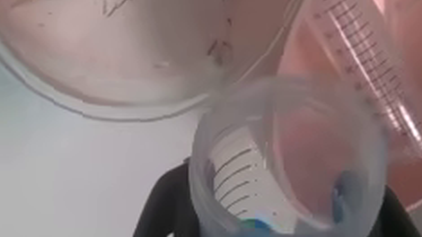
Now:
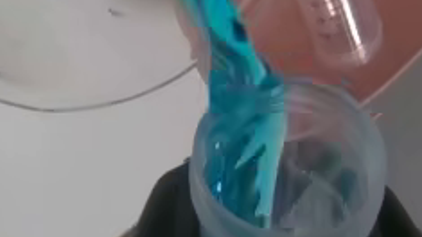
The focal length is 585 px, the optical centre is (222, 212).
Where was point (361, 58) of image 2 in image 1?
[421, 152]
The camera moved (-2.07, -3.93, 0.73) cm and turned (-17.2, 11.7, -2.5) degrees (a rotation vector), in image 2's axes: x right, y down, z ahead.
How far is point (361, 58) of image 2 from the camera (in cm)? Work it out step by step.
Same point in image 1: (421, 152)
Lens distortion: small
With the camera's turn undone = (421, 152) rotated by (17.2, -11.7, 2.5) degrees = (310, -23)
Disparity in y = -23 - 58 = -81 px
Pixels from centre = -23 - 212 = -235 px
Depth = (focal length × move down - pixels from centre × move ahead) / disparity = (585 × (-3.93) - (-235) × 0.73) / (-81) = (-2299.05 - (-171.55)) / (-81) = -2127.5 / (-81) = 26.3 cm
